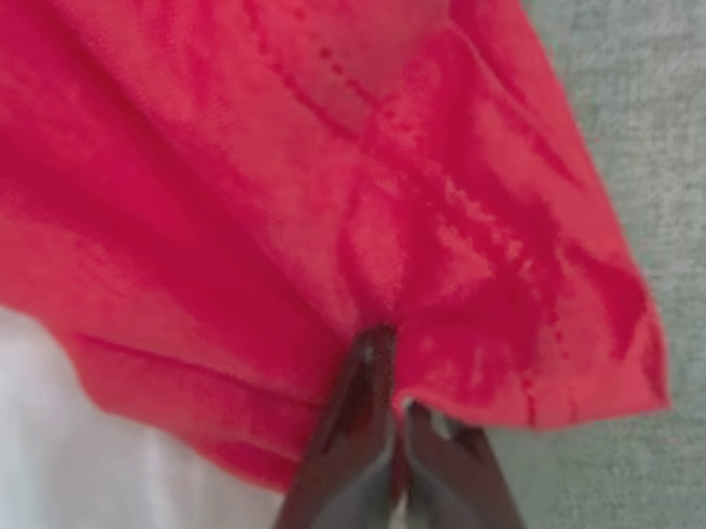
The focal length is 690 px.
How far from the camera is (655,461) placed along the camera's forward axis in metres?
0.109

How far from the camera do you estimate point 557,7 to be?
8.5cm

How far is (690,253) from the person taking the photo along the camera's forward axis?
0.094 meters

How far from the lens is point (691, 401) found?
10.4 cm
